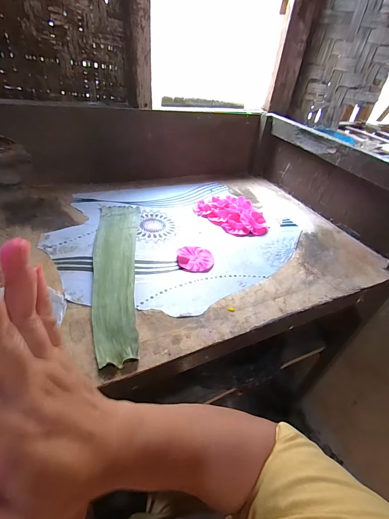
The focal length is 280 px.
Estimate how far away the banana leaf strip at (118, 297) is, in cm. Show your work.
Endpoints: (117, 206), (115, 366)
Real size ≈ 28.6 cm
Apparent size = sqrt((117 - 115)^2 + (366 - 206)^2) = 160 px
Depth = focal length * real size / apparent size = 280 * 28.6 / 160 = 50.0 cm
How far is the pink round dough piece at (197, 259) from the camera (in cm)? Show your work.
Endpoints: (176, 259), (214, 259)
Real size ≈ 7.3 cm
Apparent size = 214 - 176 = 38 px
Depth = focal length * real size / apparent size = 280 * 7.3 / 38 = 53.8 cm
